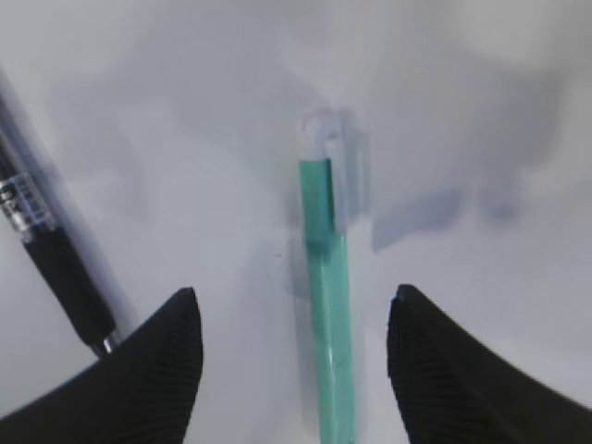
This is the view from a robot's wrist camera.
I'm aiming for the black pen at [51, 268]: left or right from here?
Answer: Easy: left.
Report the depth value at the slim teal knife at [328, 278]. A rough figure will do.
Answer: Depth: 14 cm.
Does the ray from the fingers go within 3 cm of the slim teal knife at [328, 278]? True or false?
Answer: true
